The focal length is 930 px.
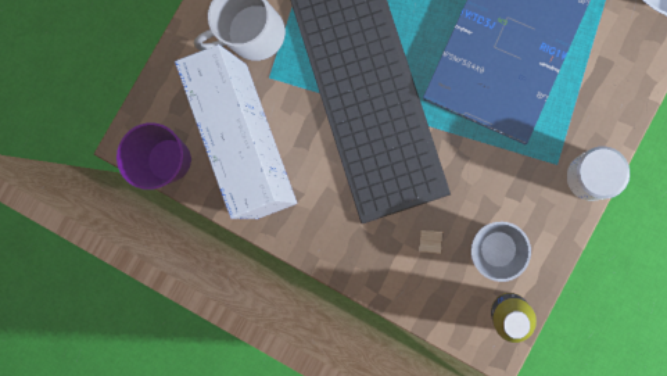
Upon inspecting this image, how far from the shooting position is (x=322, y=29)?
129.5cm

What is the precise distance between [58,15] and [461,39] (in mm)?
1143

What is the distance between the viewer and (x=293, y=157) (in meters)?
1.31

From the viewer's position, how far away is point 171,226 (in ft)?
4.17

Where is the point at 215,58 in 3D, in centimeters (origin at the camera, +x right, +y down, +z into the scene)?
(-14.7, -16.2, 117.4)

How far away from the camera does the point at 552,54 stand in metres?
1.23

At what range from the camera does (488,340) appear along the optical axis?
4.142 feet

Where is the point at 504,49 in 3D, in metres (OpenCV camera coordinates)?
(0.232, -0.189, 1.241)

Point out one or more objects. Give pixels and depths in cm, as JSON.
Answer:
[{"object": "bottle", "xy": [513, 318], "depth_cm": 109.9}, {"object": "mug", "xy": [243, 24], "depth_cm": 132.2}, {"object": "cup", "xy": [501, 251], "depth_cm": 126.0}]

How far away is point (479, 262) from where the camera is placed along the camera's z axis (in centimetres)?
119.6

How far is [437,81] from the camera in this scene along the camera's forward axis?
1252 millimetres

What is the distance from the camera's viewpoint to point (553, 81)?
1230 mm
